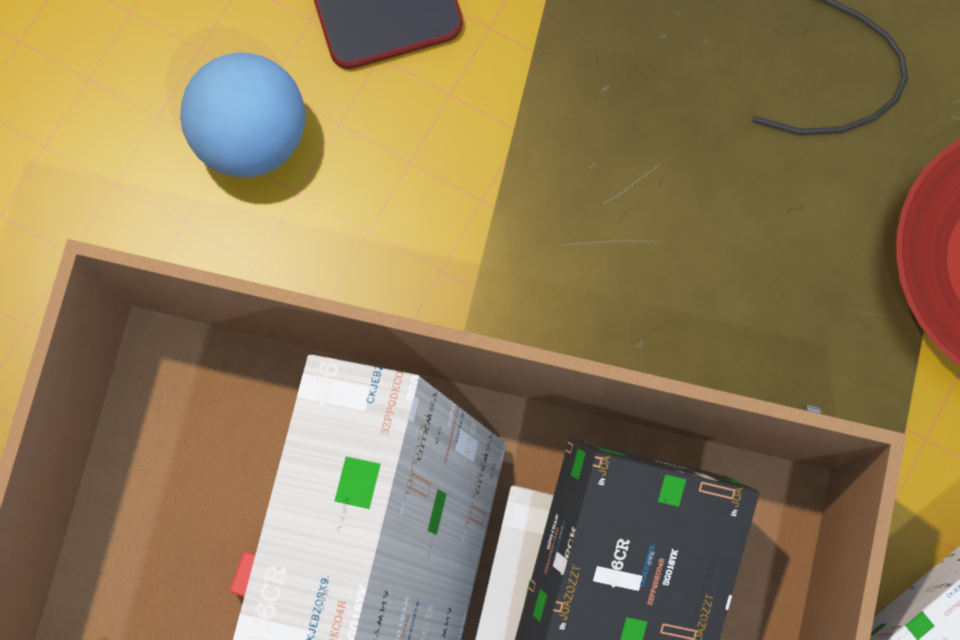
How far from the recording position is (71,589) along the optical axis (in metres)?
0.78

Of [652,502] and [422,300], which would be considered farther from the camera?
[422,300]

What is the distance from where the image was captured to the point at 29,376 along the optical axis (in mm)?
687

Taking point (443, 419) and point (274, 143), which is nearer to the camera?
point (443, 419)

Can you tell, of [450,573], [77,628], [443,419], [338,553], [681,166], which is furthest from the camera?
[681,166]

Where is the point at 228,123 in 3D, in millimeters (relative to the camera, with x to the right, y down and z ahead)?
(-130, -102, 773)

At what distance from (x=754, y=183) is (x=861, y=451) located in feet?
0.60

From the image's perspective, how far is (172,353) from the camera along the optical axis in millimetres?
809

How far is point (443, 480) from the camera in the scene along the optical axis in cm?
69.1

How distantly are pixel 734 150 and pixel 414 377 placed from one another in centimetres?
29.2

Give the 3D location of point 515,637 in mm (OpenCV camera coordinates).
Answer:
(17, 155, 727)

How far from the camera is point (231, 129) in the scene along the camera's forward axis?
773 mm

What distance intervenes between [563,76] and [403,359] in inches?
7.63

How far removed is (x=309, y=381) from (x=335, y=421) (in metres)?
0.02

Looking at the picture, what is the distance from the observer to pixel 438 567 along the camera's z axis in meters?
0.71

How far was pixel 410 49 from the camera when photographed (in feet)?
2.76

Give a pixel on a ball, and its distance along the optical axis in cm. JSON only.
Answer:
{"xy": [242, 115], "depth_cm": 77.2}

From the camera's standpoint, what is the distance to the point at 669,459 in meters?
0.80
